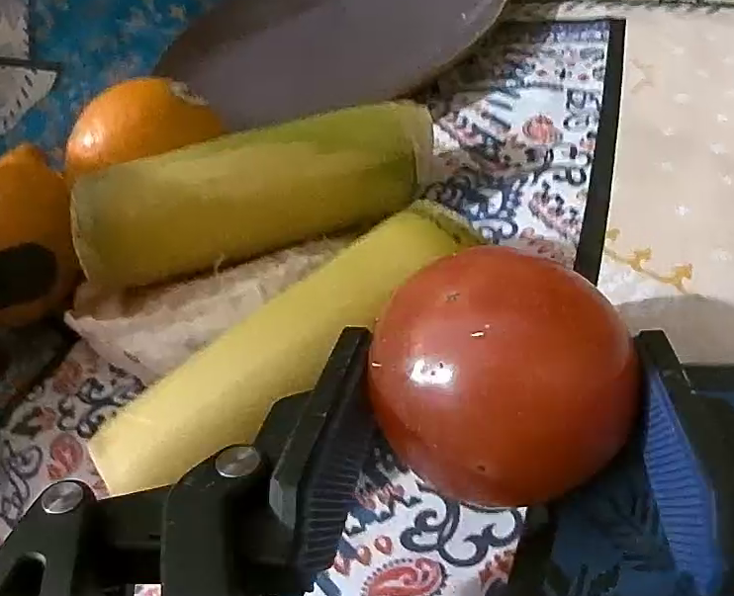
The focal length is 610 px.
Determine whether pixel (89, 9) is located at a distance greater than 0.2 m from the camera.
yep

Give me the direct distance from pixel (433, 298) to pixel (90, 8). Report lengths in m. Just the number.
0.404

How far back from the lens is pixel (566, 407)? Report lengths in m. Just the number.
0.089

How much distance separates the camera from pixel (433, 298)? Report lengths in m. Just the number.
0.101

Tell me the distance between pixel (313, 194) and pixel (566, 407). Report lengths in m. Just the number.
0.107

